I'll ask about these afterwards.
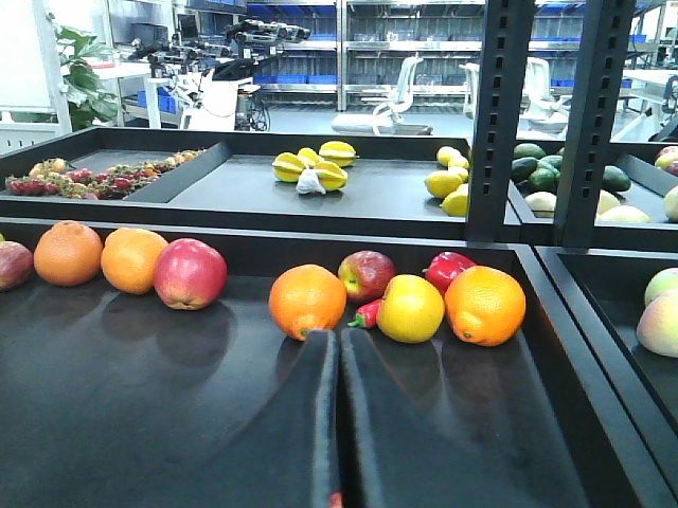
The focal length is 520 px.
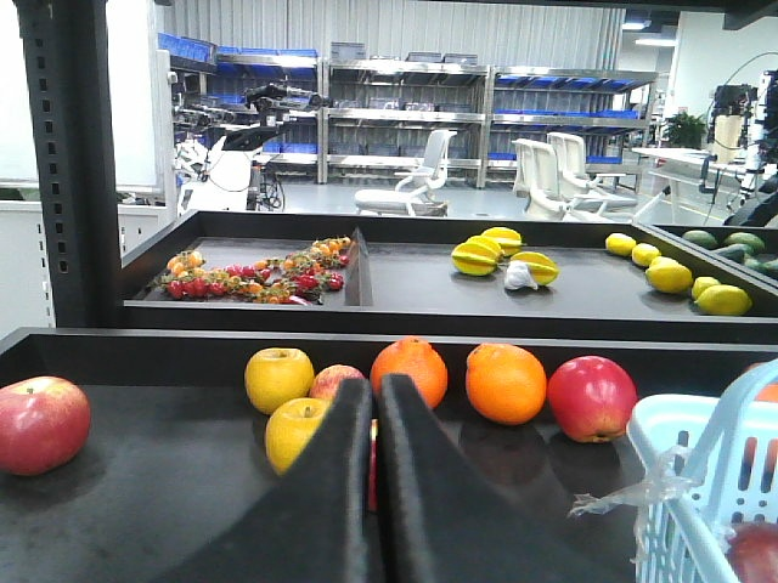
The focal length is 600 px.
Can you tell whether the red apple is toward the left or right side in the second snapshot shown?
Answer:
right
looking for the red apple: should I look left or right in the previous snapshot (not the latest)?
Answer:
left
